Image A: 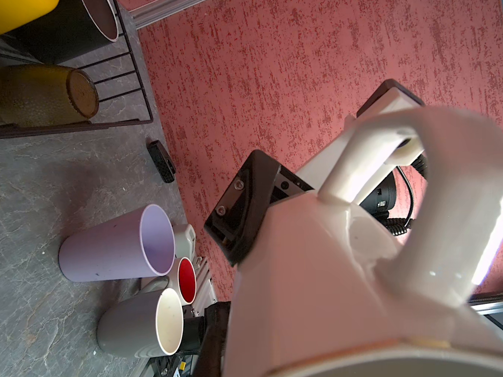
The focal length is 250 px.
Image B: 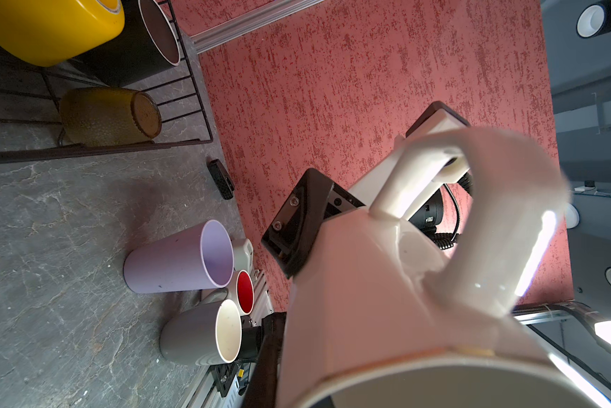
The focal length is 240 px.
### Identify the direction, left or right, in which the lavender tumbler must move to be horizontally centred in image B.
Right

